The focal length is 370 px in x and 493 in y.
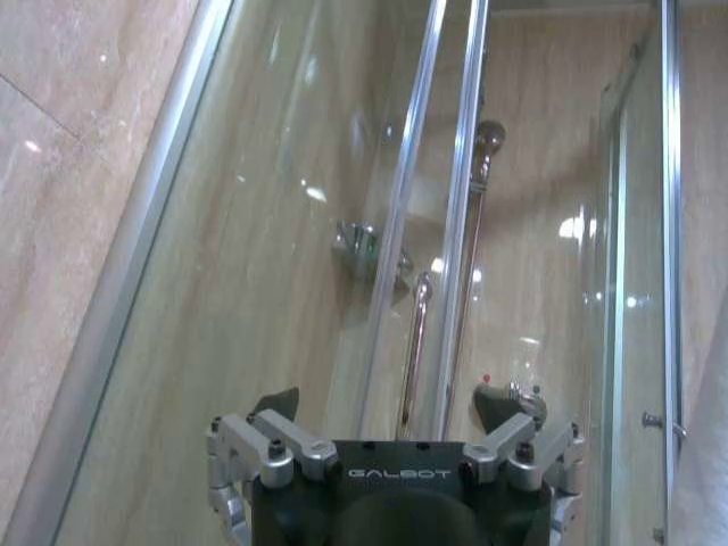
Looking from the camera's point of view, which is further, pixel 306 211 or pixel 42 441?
pixel 306 211

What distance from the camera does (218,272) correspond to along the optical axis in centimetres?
66.6

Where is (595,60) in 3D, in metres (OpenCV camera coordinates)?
(0.777, -0.558, 1.255)

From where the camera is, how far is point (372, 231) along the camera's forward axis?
1.156 meters

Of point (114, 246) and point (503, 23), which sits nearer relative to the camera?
point (114, 246)

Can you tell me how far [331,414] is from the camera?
1108mm

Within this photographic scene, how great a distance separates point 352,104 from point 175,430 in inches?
33.96

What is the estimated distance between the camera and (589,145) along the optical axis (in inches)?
46.39

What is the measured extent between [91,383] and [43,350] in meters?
0.055

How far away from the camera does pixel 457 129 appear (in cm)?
45.9

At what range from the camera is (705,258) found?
3.320ft

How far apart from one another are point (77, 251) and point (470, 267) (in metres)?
0.944

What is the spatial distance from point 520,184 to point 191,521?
1.118 m

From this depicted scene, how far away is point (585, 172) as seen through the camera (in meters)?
1.160

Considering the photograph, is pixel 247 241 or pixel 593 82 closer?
pixel 247 241

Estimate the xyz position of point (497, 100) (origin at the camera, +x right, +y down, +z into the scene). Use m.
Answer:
(0.460, -0.475, 1.311)

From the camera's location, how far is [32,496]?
0.410m
